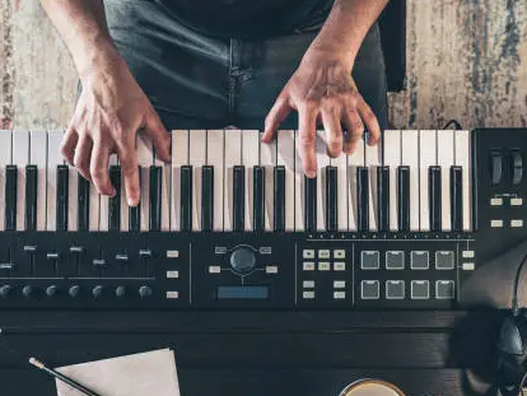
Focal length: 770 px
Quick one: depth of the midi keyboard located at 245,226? about 101.9 cm
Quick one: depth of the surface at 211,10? about 116.7 cm
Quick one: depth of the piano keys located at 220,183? about 102.0 cm
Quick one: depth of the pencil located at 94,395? about 98.3 cm
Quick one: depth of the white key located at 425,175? about 102.4 cm
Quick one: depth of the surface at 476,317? about 101.9 cm
